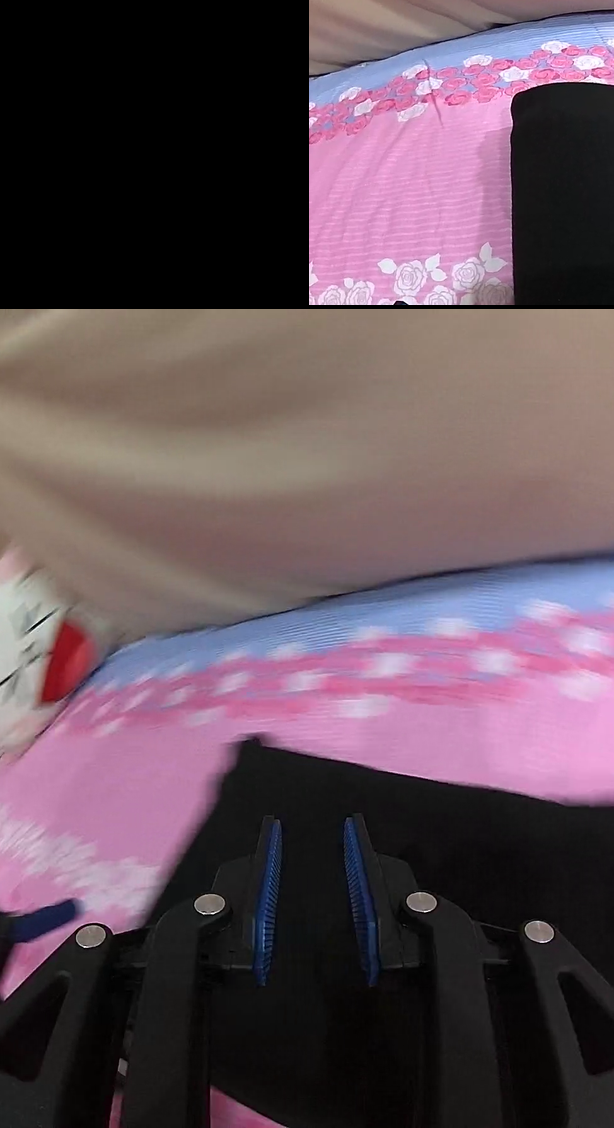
### What distance is there between the point at (560, 186) and the pink rose-print bed cover located at (355, 207)? Answer in a sentence.
The point at (560, 186) and the pink rose-print bed cover located at (355, 207) sit about 17.0 centimetres from each other.

### Okay, the point at (446, 91) versus the pink rose-print bed cover located at (355, 207): which one's closer to the camera? Answer in a sentence.
Of the two, the point at (446, 91) and the pink rose-print bed cover located at (355, 207), the one nearest the camera is the pink rose-print bed cover located at (355, 207).

### camera to the point at (352, 247) distance pls
Answer in a sentence.
The point at (352, 247) appears at a camera distance of 21.7 centimetres.

### From this vantage point, how far off is the point at (560, 186)? Answer in a sentence.
From where the picture was taken, the point at (560, 186) is about 15.9 centimetres away.

### Of the point at (491, 236) and the point at (351, 77), which has the smaller depth? Answer in a sentence.
Weighing the point at (491, 236) against the point at (351, 77) for camera distance, the nearer is the point at (491, 236).

### Can you measure the point at (396, 50) to the point at (446, 91)? Answer in a sentence.
The straight-line distance between the point at (396, 50) and the point at (446, 91) is 19.2 centimetres.

